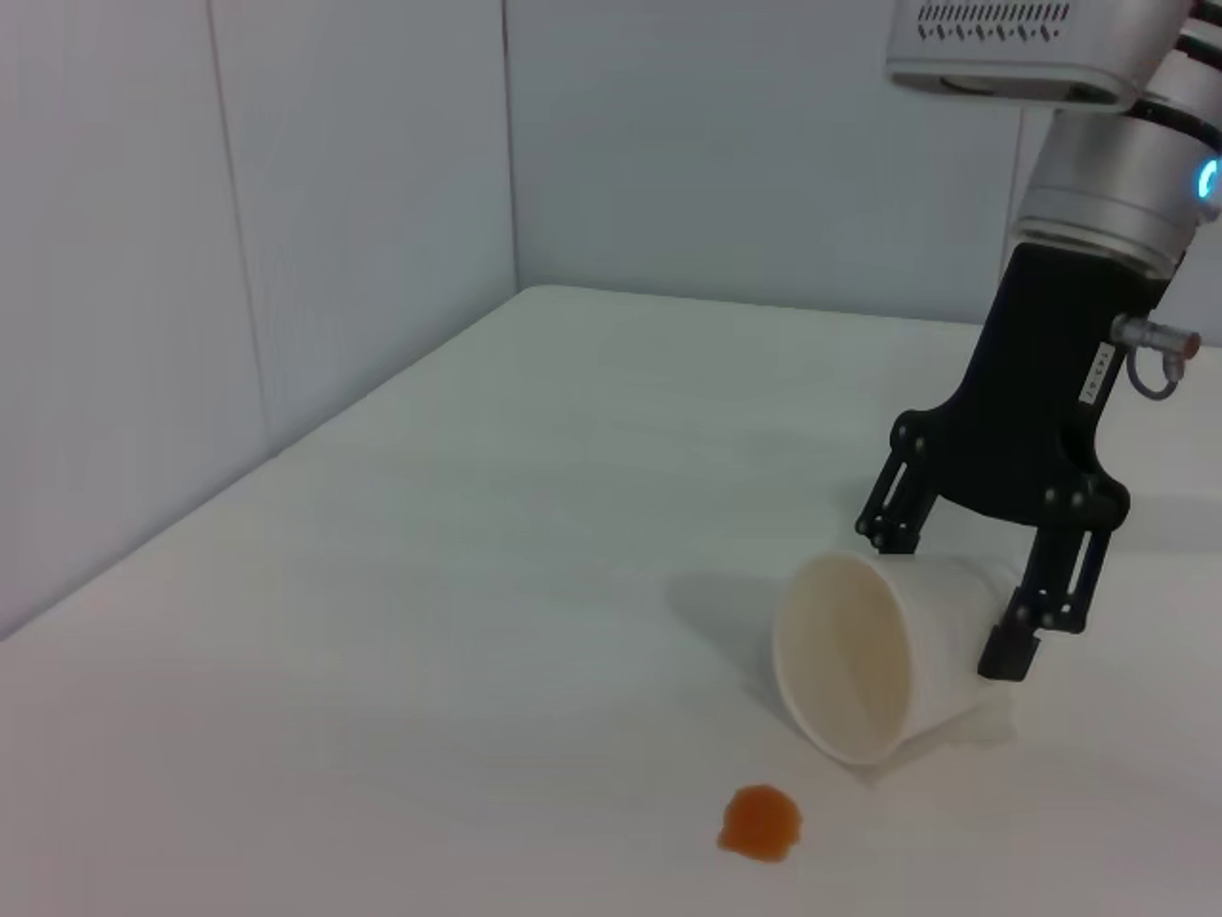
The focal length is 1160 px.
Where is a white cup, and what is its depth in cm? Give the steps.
Position in the image: (881, 639)
Endpoints: (774, 655), (976, 665)
Span in pixels = √((976 − 774)² + (665 − 655)²) = 202 px
Real span ≈ 7.1 cm
Depth = focal length × real span / span in pixels = 1160 × 7.1 / 202 = 40.8 cm
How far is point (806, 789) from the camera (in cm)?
40.7
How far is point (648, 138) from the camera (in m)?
0.905
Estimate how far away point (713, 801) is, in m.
0.400
